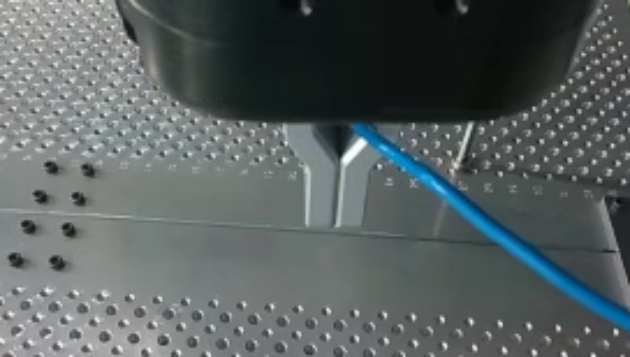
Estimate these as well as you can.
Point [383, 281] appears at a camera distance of 517 mm.
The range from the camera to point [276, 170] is 580 mm.
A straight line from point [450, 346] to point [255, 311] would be 136 mm long.
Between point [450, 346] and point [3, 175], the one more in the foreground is point [450, 346].
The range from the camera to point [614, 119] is 641 mm.
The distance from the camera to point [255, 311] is 494 mm.
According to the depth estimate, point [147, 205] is 549 mm from the camera.
